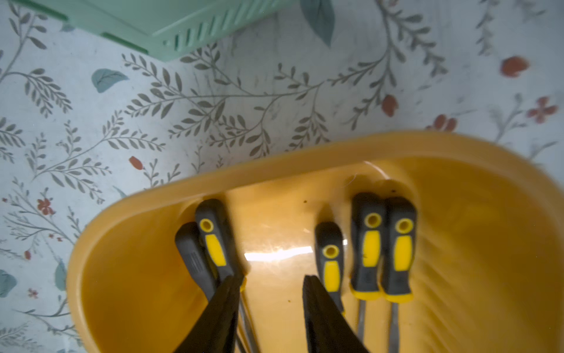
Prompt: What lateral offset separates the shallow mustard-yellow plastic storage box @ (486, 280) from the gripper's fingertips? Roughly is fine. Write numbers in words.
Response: Right three inches.

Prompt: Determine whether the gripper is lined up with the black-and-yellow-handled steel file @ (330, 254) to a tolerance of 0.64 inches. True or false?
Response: False.

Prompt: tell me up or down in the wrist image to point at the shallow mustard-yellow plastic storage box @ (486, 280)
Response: Up.

